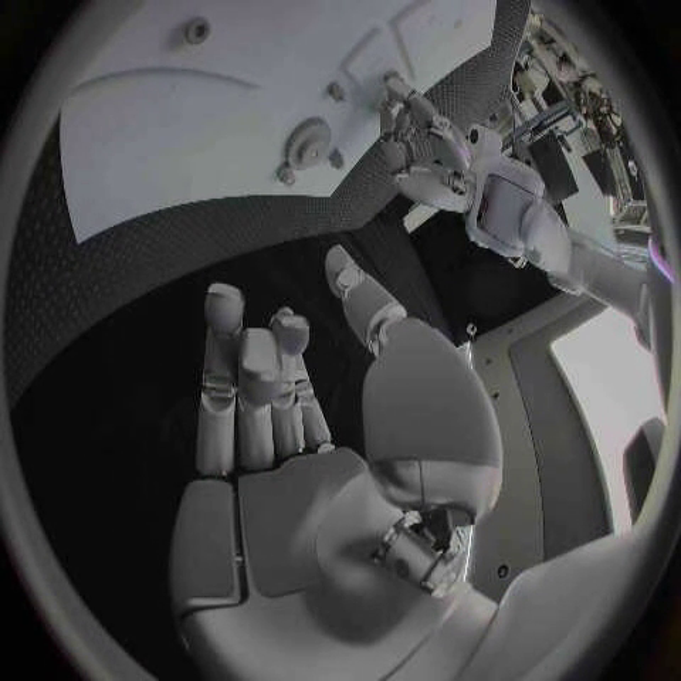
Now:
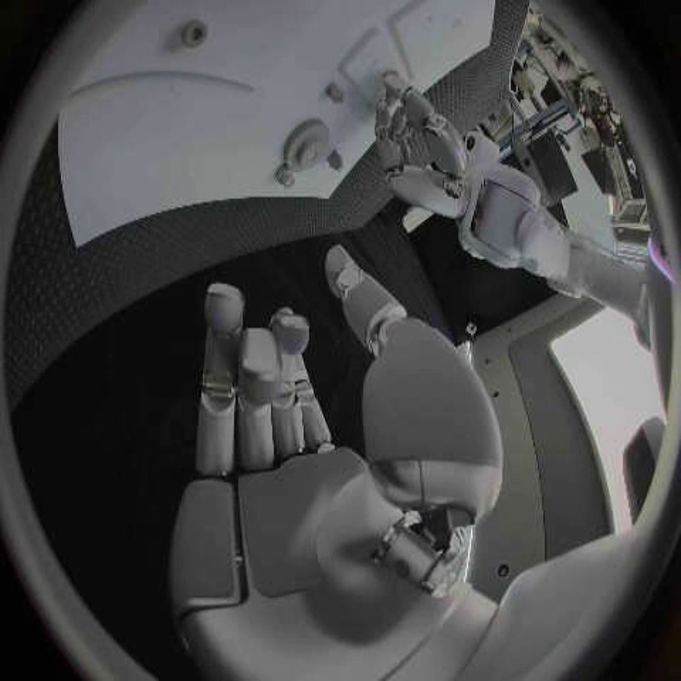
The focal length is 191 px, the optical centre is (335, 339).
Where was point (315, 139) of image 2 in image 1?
[317, 138]
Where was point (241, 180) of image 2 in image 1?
[243, 178]
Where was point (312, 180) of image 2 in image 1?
[314, 179]
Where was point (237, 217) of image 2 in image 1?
[238, 216]
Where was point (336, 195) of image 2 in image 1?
[338, 194]
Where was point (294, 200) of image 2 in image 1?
[295, 199]
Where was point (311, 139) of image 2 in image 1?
[312, 138]
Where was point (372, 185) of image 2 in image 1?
[373, 184]
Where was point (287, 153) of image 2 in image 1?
[288, 152]
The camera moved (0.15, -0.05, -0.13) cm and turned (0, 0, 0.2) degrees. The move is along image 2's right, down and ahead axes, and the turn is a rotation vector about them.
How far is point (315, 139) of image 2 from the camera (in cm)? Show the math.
Same point in image 1: (317, 138)
Lens distortion: small
With the camera's turn undone = (317, 138) rotated by (0, 0, -0.2) degrees = (316, 138)
Shift in x = 316 - 315 = 1 px, too small to triangulate
Estimated depth ~ 17.5 cm
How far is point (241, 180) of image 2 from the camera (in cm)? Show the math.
Same point in image 1: (243, 178)
Lens distortion: too large to triangulate
Estimated depth ~ 17.5 cm
